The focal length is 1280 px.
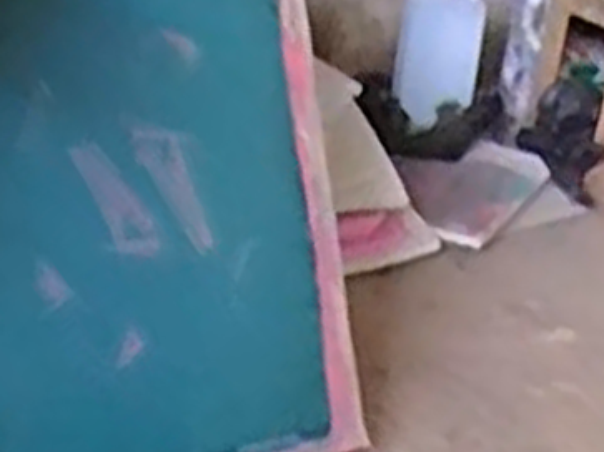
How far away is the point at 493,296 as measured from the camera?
1.370 m

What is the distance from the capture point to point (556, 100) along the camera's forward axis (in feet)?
5.213

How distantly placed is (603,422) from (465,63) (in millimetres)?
485

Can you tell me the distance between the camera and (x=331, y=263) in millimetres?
1092

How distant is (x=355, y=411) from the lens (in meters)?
1.096

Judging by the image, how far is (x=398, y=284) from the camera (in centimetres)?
133.9

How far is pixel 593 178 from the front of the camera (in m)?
1.535

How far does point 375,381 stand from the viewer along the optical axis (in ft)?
3.855

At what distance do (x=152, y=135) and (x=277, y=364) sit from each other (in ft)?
0.713

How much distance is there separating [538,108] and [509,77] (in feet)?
0.176

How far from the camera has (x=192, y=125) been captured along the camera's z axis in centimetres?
104.4

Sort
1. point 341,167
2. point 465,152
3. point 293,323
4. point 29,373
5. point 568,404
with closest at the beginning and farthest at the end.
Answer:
1. point 29,373
2. point 293,323
3. point 568,404
4. point 341,167
5. point 465,152

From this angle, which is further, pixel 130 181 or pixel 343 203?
pixel 343 203

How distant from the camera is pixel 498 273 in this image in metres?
1.403

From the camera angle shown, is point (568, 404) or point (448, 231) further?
point (448, 231)

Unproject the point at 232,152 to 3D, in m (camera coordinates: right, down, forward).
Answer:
(-0.058, -0.062, 1.061)

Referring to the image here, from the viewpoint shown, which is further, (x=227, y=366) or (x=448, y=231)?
(x=448, y=231)

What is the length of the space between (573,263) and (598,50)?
1.009ft

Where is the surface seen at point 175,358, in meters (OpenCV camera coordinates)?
(-0.103, 0.107, 1.031)

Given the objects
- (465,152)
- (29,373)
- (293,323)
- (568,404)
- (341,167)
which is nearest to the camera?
(29,373)

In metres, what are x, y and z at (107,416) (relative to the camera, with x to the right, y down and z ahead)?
(-0.153, 0.150, 0.994)

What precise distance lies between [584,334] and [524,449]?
21.0 centimetres

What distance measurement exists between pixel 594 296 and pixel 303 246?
43.3 cm
